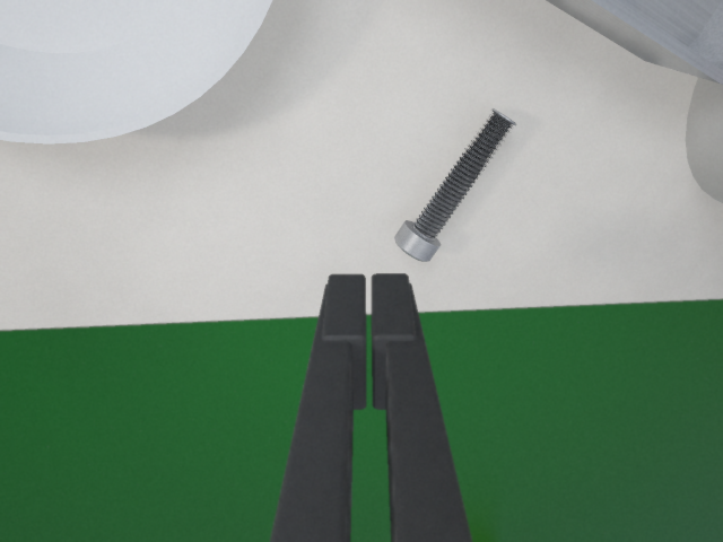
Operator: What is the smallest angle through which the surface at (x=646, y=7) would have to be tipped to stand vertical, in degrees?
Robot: ~90°
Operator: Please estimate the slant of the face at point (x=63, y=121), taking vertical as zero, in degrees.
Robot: ~30°
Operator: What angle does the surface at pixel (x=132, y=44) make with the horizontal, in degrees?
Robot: ~50°
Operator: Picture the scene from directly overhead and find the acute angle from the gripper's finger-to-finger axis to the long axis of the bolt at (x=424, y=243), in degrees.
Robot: ~57°
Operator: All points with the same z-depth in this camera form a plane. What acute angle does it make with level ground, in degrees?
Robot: ~36°
